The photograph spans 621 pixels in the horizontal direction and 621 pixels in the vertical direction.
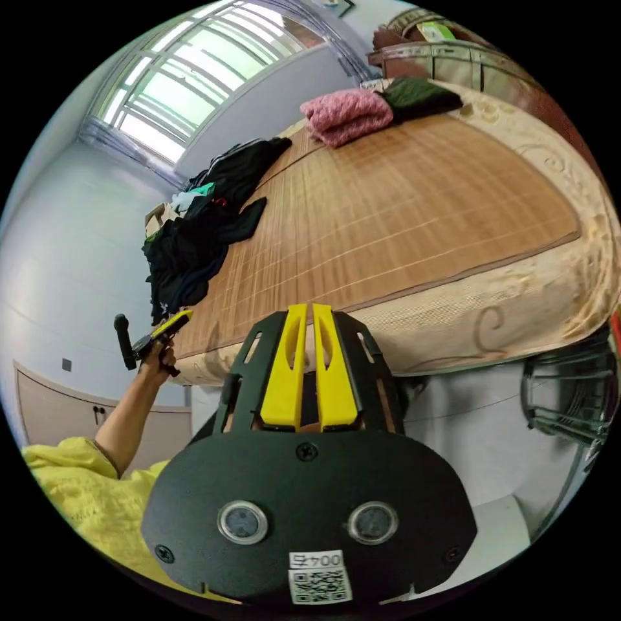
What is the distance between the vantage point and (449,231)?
0.254m

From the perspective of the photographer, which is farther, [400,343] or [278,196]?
[278,196]

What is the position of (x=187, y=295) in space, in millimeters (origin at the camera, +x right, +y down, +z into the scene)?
(-638, -97, 795)

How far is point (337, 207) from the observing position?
0.441 m

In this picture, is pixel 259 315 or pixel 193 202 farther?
pixel 193 202

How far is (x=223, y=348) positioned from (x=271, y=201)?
631mm

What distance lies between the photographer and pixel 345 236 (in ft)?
1.280

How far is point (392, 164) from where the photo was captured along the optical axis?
0.383 m

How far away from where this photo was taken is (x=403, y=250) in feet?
0.979

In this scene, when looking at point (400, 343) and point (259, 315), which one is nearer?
point (400, 343)

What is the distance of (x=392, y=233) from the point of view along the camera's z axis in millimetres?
322

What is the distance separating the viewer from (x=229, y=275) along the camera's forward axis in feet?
2.158

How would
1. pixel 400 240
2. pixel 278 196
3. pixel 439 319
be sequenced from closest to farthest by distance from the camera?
1. pixel 439 319
2. pixel 400 240
3. pixel 278 196

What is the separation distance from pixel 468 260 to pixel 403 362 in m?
0.217

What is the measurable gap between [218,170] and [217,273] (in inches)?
27.90

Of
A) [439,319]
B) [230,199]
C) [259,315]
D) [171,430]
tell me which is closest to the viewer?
[439,319]

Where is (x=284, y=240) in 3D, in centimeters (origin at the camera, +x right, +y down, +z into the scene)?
(-8.2, -22.5, 52.2)

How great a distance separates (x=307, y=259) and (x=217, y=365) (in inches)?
18.01

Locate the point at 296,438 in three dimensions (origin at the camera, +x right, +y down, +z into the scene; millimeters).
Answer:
(-5, 39, 48)

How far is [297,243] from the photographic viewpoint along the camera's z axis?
19.02 inches

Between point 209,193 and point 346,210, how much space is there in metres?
0.860

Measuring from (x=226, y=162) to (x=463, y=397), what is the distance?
1.834m

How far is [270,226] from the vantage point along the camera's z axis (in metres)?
0.609
